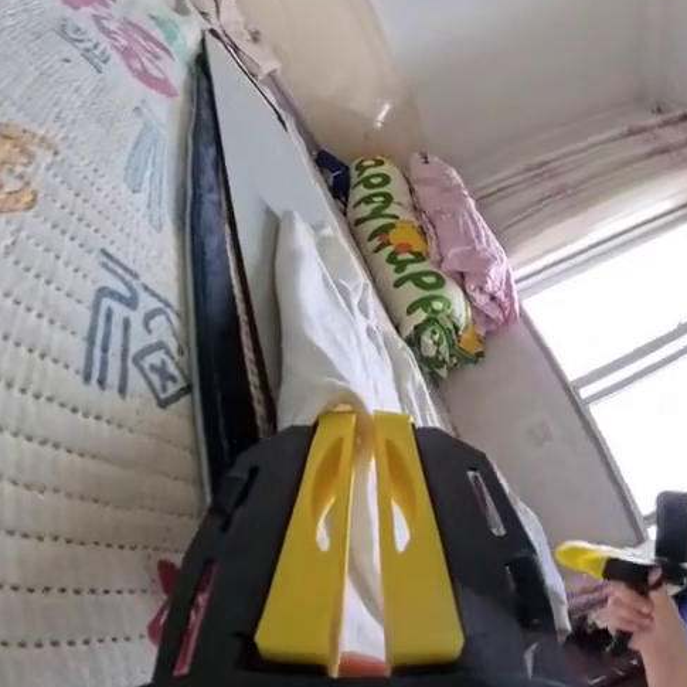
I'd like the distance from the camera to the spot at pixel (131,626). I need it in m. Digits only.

0.11

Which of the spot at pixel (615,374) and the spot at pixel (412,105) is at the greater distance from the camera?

spot at pixel (412,105)

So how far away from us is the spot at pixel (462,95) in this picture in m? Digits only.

2.35

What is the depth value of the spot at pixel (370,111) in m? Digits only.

2.29

